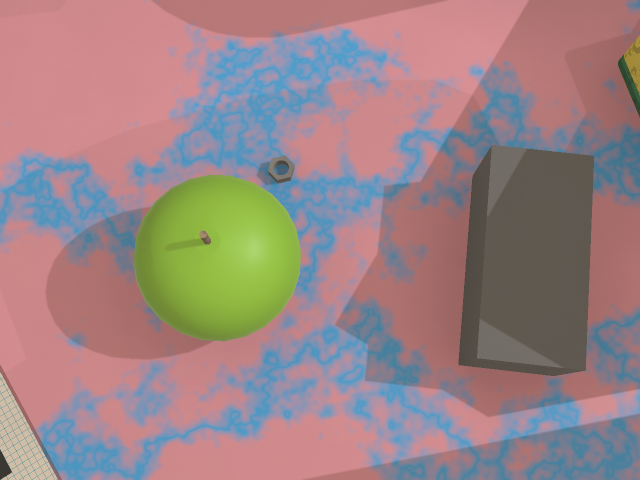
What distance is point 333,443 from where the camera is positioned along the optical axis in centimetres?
30.1

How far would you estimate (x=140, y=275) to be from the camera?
0.27 metres

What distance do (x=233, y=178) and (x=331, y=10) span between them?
4.13 inches

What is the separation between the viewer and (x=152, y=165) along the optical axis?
12.84 inches

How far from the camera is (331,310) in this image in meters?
0.31

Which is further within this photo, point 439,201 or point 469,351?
point 439,201

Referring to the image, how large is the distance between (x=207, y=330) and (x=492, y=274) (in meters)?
0.10

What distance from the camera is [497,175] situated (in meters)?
0.28

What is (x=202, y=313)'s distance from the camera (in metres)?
0.27

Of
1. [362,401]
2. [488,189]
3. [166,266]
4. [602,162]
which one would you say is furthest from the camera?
[602,162]

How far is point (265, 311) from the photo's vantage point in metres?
0.27

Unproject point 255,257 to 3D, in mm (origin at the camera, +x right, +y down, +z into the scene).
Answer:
(-22, 6, 264)

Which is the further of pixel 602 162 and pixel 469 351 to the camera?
pixel 602 162

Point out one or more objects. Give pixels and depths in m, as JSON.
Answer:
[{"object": "nut", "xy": [278, 162], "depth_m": 0.323}]

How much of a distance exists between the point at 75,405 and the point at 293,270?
105 millimetres

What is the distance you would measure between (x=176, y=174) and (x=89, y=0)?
90mm

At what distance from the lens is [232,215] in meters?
0.27

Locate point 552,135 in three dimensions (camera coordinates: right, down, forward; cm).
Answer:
(9.8, -4.4, 32.9)
